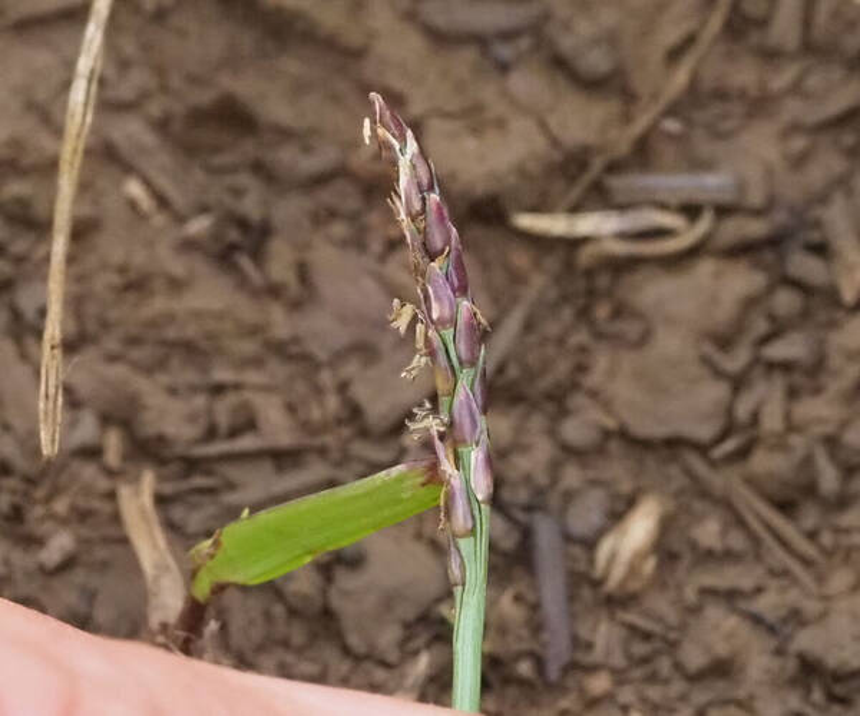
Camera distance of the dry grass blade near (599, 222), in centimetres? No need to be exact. 16cm
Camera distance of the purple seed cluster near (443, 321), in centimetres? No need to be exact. 11cm
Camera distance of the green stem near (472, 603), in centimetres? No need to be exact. 11cm
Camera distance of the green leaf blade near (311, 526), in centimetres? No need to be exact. 12cm
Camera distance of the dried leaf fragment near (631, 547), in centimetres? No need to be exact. 15cm
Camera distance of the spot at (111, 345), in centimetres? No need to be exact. 16cm
